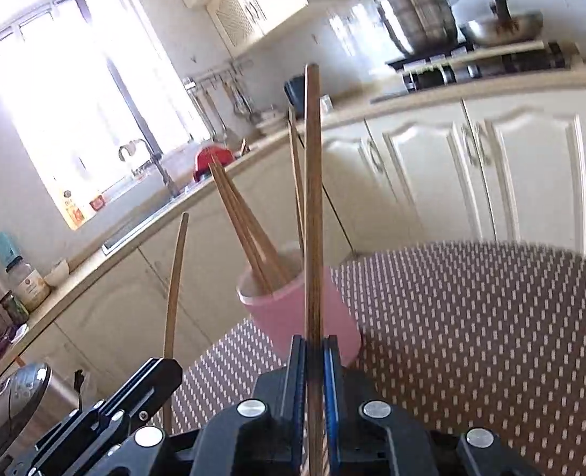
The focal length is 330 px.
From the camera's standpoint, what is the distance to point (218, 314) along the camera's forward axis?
129.7 centimetres

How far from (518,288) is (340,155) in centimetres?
117.3

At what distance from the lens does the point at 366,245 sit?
161.4 centimetres

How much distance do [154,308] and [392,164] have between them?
104.1cm

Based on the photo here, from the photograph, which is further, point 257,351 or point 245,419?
point 257,351

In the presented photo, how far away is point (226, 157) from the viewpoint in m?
1.478

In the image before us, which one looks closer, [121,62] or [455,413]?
[455,413]

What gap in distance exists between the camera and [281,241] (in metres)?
1.458

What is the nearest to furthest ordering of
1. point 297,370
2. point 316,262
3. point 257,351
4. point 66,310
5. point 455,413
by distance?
point 297,370 < point 316,262 < point 455,413 < point 257,351 < point 66,310

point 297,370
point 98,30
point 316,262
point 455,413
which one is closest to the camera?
point 297,370

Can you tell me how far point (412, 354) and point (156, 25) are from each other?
205.5cm

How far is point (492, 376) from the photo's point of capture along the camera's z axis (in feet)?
0.685

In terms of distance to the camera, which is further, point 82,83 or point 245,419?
point 82,83

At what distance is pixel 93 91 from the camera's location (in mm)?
1463

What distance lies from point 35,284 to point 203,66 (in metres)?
1.481

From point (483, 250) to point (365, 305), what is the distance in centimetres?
15.3

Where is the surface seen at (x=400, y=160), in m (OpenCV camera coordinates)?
(0.393, -0.290, 1.157)

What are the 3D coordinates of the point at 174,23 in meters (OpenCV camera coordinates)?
(-0.722, -1.286, 1.576)

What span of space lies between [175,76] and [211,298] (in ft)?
4.156

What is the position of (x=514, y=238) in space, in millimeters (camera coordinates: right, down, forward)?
(758, -9, 951)

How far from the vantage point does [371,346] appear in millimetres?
304

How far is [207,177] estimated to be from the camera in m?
1.438

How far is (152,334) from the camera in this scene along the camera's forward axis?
1137mm
